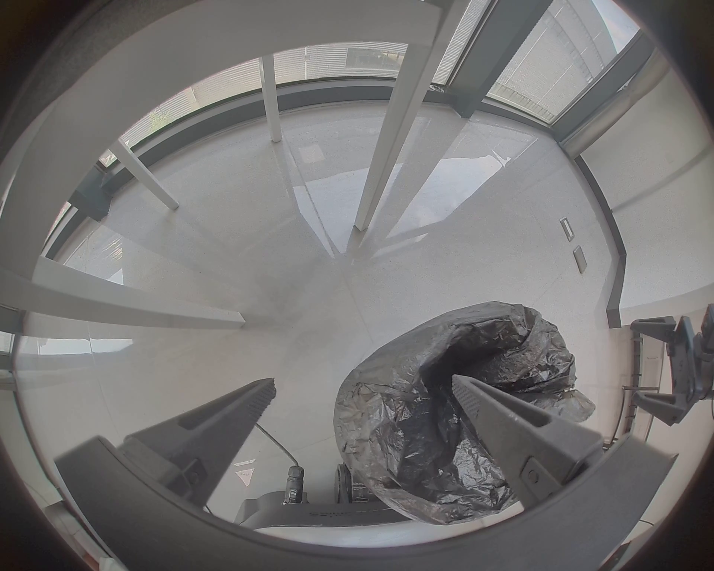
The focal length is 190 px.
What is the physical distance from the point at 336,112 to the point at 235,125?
327 mm

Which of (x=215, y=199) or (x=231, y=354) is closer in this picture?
(x=231, y=354)

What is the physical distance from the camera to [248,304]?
0.35 metres

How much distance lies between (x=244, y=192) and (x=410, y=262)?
0.43m

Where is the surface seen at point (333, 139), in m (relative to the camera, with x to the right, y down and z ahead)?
(-0.071, -0.424, 0.468)

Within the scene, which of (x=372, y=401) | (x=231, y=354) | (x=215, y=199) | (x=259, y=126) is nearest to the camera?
(x=372, y=401)

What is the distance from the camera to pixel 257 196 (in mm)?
398

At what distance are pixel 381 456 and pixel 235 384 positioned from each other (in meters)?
0.33

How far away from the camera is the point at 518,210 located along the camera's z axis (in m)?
0.55

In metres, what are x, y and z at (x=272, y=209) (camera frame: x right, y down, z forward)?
(-0.196, -0.174, 0.398)

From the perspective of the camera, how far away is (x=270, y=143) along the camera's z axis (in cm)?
43.3

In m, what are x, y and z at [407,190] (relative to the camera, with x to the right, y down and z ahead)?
(0.130, -0.256, 0.470)

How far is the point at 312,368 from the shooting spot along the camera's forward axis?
0.35m

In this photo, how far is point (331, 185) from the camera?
1.428 ft

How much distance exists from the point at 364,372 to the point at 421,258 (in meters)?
0.34

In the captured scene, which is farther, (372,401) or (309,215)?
(309,215)

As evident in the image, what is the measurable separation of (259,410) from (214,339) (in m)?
0.35

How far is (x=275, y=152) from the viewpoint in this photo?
0.43 meters

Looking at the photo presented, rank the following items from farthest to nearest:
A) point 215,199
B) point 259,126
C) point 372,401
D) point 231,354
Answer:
point 259,126
point 215,199
point 231,354
point 372,401

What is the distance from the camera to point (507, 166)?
23.50 inches

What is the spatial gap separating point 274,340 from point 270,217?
0.27 m

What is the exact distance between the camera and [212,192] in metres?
0.38
